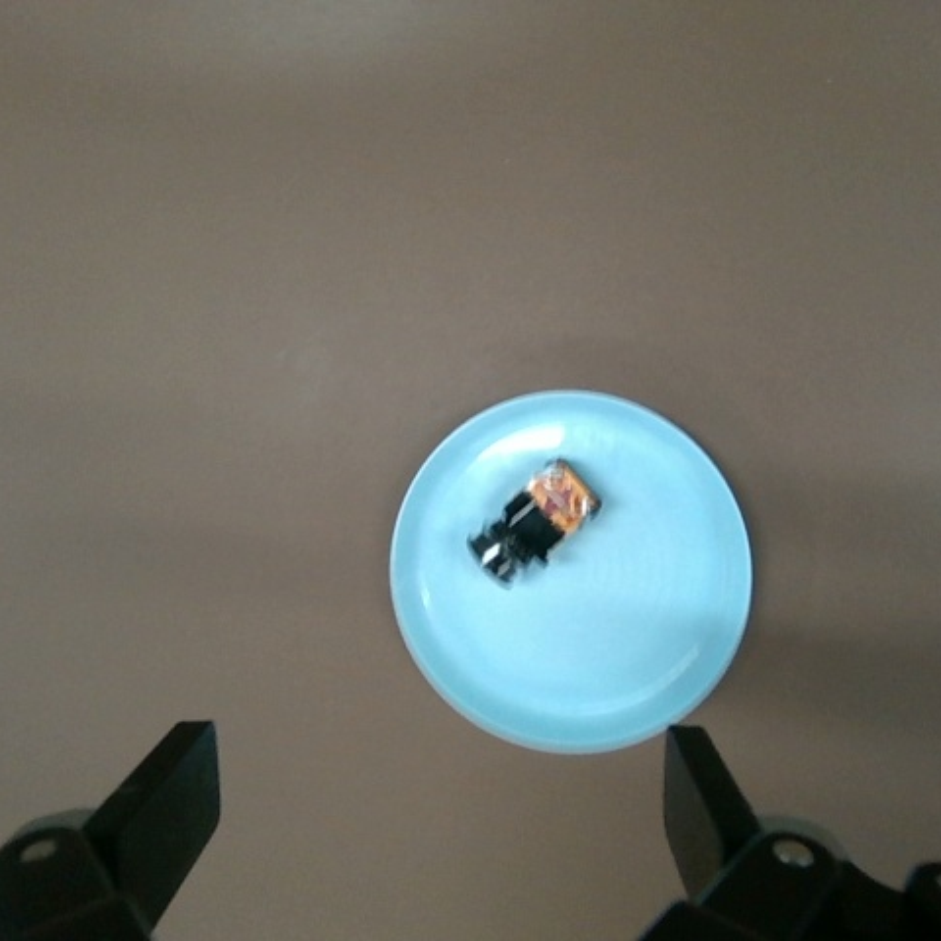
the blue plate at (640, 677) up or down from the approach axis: Down
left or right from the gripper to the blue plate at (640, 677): Right
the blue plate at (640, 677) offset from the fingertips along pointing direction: 228 millimeters
